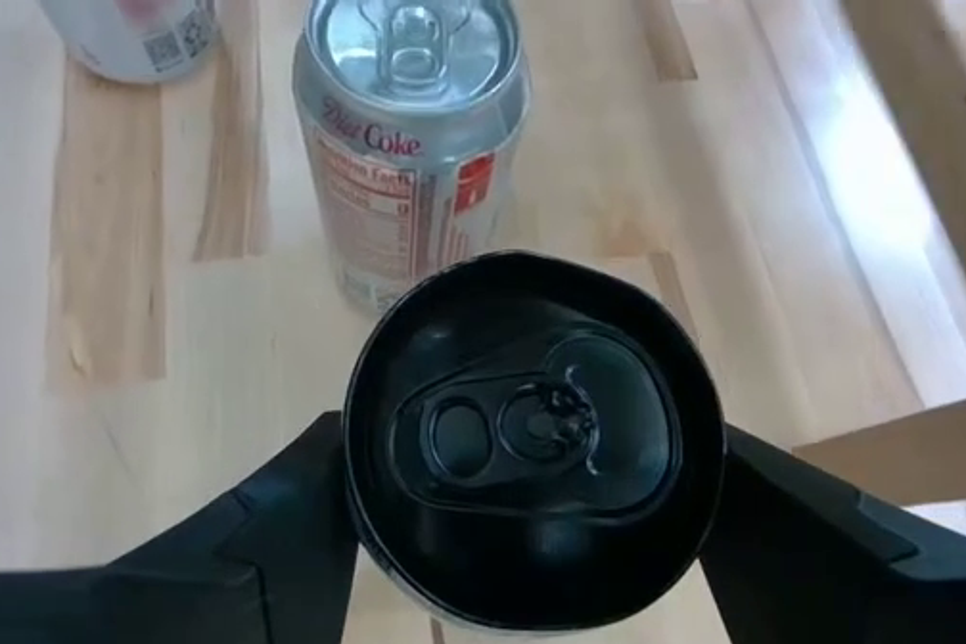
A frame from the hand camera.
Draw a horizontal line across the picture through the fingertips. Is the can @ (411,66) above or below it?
above
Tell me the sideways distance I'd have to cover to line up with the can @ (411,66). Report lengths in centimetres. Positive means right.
-2.8
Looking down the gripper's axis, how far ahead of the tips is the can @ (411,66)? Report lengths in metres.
0.072
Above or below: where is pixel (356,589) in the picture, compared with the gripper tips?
below
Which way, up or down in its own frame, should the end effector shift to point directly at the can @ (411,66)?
up
